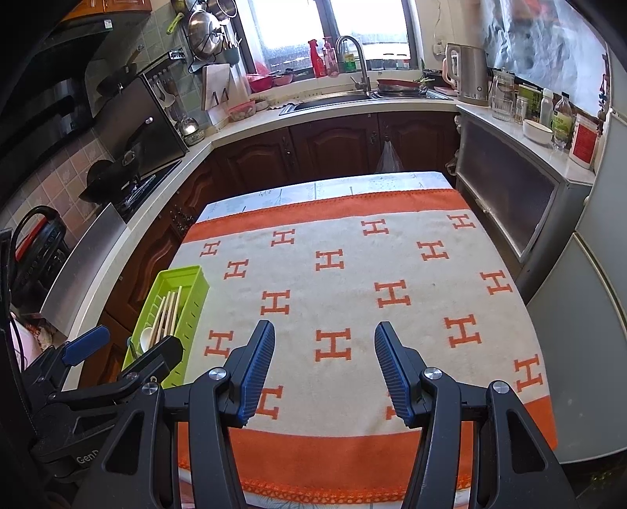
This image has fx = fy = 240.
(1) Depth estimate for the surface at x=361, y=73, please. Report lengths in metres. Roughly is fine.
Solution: 1.02 metres
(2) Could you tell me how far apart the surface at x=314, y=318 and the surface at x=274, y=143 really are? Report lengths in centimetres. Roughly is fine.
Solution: 85 centimetres
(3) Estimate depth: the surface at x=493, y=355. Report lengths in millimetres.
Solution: 242 millimetres
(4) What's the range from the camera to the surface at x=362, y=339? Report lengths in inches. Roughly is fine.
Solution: 12 inches
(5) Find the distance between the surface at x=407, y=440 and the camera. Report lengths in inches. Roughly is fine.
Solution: 8 inches
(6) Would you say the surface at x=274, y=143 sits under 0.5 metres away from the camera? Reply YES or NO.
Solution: NO
